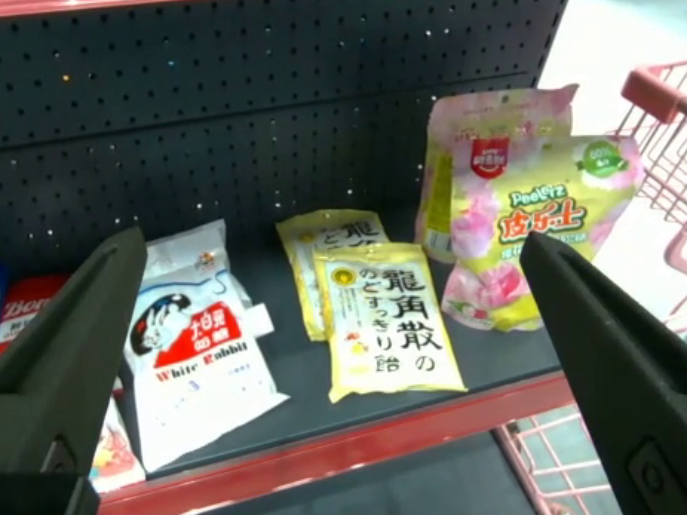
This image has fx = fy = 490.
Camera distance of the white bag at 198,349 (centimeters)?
45.6 centimeters
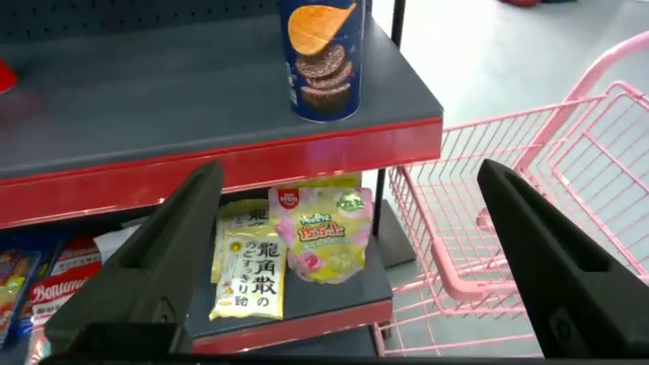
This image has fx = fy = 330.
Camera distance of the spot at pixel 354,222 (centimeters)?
55.1 centimeters
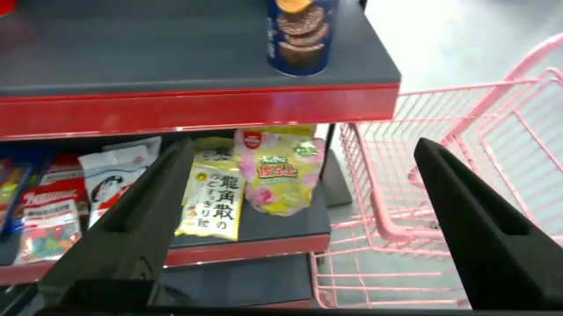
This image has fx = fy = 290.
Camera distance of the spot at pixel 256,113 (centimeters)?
29.4 centimeters
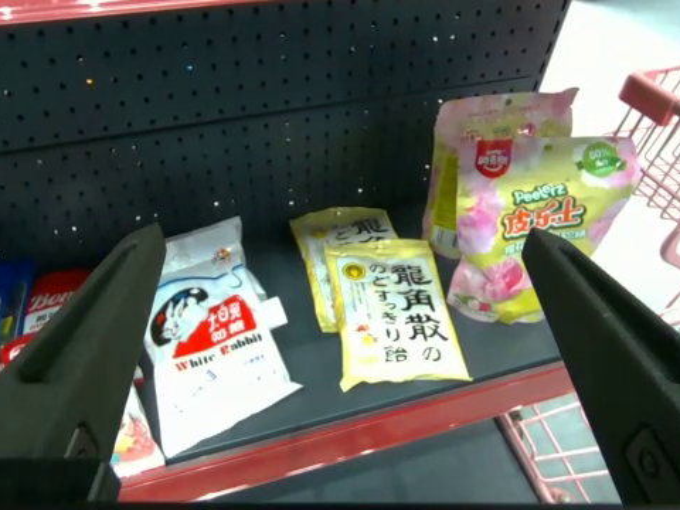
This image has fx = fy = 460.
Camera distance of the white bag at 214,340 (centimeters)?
46.0 centimeters
